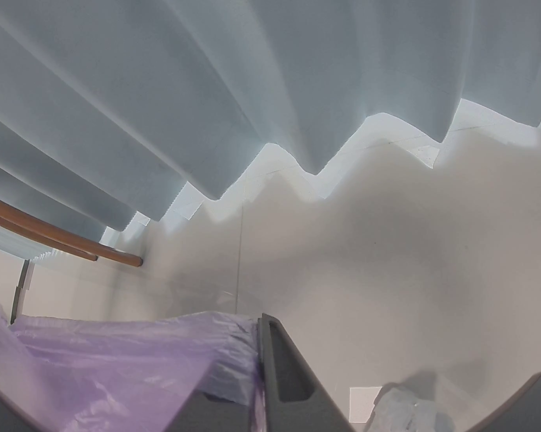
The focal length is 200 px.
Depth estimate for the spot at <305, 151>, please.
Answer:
about 279 mm
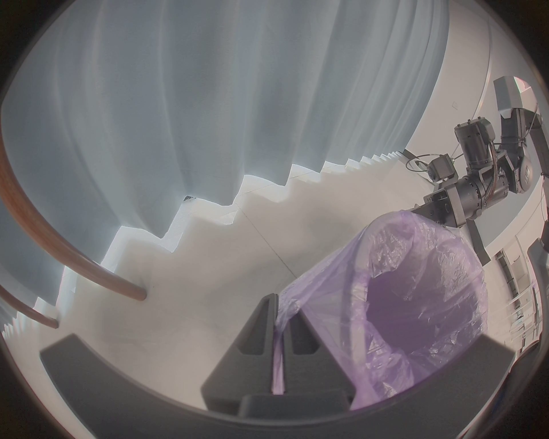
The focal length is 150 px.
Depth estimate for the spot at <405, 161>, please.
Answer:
about 1273 mm
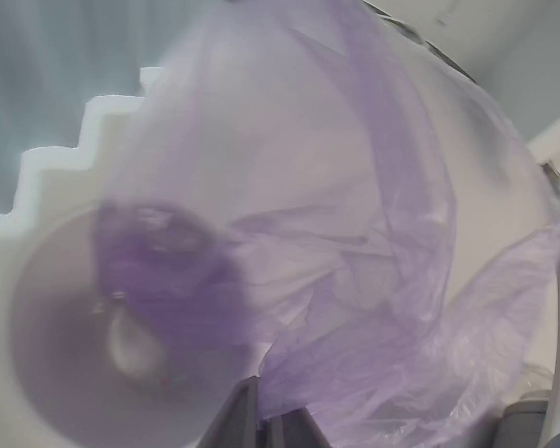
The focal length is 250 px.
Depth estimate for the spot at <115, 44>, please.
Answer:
about 402 mm
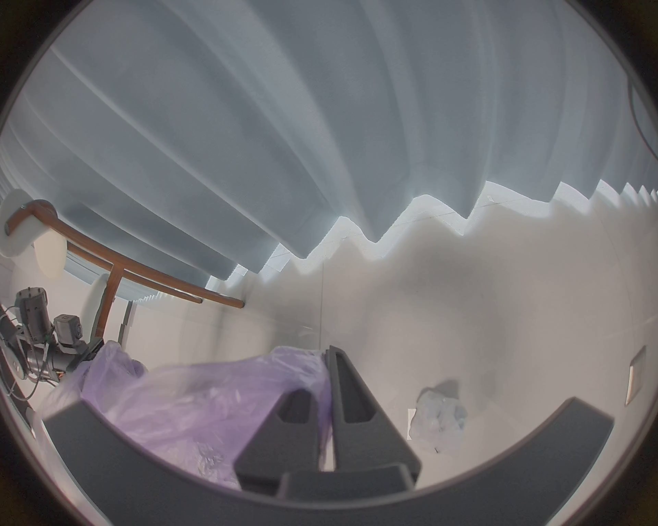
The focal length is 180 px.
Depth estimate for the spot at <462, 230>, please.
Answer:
about 342 mm
